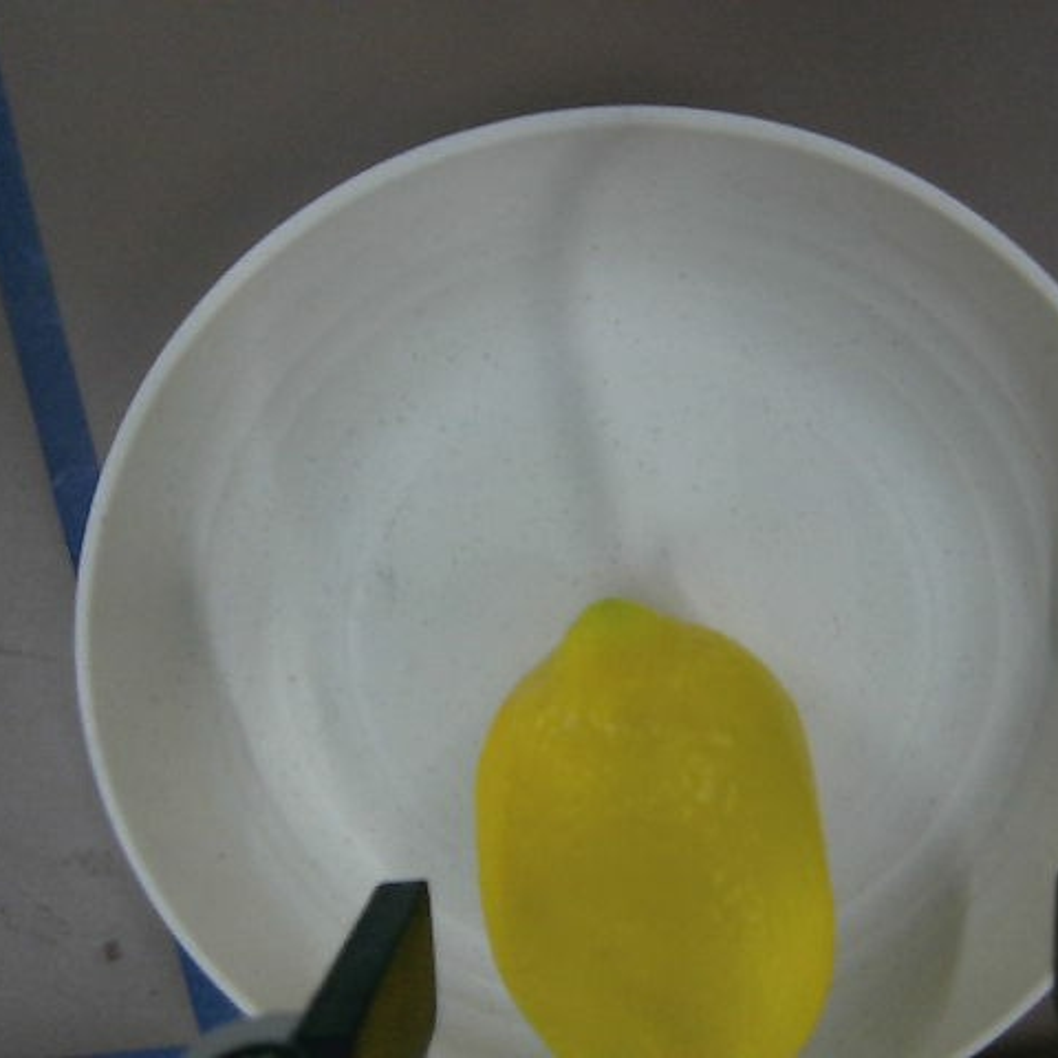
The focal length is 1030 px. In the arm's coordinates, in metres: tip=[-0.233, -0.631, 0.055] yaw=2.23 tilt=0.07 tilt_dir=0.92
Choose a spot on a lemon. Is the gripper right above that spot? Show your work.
Lemon: at (660, 893)
Where the gripper would land: (736, 898)
Offset right in the image: about -0.013 m
Offset up in the image: about 0.003 m
Image right, in the arm's axes = (cos(yaw), sin(yaw)) = (cos(2.23), sin(2.23)) = (-0.612, 0.790)
Image up, in the arm's axes = (-sin(yaw), cos(yaw)) = (-0.790, -0.612)
Move = offset right * image right + offset up * image up = -0.013 * (-0.612, 0.790) + 0.003 * (-0.790, -0.612) = (0.006, -0.012) m
Goal = tip + move = (-0.233, -0.631) + (0.006, -0.012) = (-0.227, -0.643) m
Distance to move = sqrt(0.006^2 + (-0.012)^2) = 0.013 m
Lined up (within 0.02 m)? 0.013 < 0.02, so yes
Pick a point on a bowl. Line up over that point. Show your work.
Bowl: at (697, 364)
Where the gripper would land: (736, 898)
Offset right in the image: about -0.003 m
Offset up in the image: about 0.082 m
Image right, in the arm's axes = (cos(yaw), sin(yaw)) = (cos(2.23), sin(2.23)) = (-0.612, 0.790)
Image up, in the arm's axes = (-sin(yaw), cos(yaw)) = (-0.790, -0.612)
Move = offset right * image right + offset up * image up = -0.003 * (-0.612, 0.790) + 0.082 * (-0.790, -0.612) = (-0.063, -0.053) m
Goal = tip + move = (-0.233, -0.631) + (-0.063, -0.053) = (-0.296, -0.684) m
Distance to move = sqrt((-0.063)^2 + (-0.053)^2) = 0.082 m
Lined up before moving (within 0.02 m)? 0.082 >= 0.02, so no
